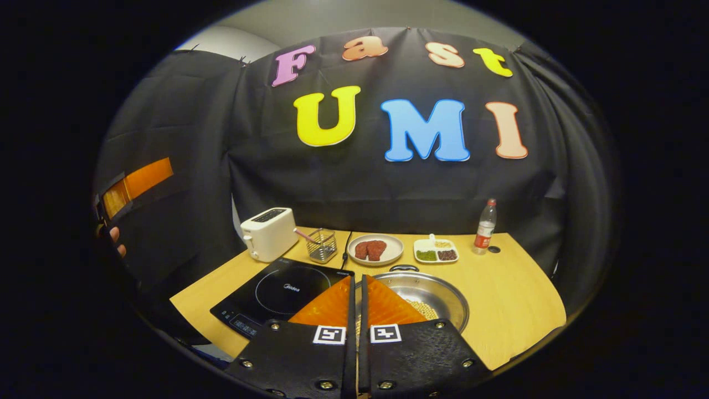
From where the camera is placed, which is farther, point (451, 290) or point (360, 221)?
point (360, 221)

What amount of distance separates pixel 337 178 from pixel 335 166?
0.201ft

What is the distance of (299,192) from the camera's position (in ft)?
2.750

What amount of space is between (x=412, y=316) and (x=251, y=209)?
3.632 ft

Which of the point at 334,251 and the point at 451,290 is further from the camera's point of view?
the point at 334,251

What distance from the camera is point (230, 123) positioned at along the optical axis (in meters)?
0.819

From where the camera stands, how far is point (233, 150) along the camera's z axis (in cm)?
87.3

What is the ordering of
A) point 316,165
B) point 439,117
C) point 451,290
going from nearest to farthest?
point 451,290 < point 439,117 < point 316,165

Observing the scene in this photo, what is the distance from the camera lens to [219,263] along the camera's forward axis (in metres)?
0.884

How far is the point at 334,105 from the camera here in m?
0.654

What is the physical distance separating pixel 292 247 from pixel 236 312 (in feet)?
1.437

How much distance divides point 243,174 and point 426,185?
3.238 feet

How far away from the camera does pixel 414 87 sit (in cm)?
55.0

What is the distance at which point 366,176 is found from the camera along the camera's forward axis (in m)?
0.735

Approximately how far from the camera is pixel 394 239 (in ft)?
2.278

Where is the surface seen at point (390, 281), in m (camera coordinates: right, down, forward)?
(0.087, 0.219, 0.400)

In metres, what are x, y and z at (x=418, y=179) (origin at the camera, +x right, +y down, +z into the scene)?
(0.255, -0.111, 0.687)

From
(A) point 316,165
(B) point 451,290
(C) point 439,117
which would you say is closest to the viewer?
(B) point 451,290

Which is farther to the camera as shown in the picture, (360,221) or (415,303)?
(360,221)

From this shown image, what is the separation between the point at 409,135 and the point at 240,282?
864 millimetres

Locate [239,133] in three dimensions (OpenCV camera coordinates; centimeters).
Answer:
(-69.9, -47.6, 82.3)

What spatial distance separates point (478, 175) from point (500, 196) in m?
0.157

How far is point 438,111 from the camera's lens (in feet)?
1.840
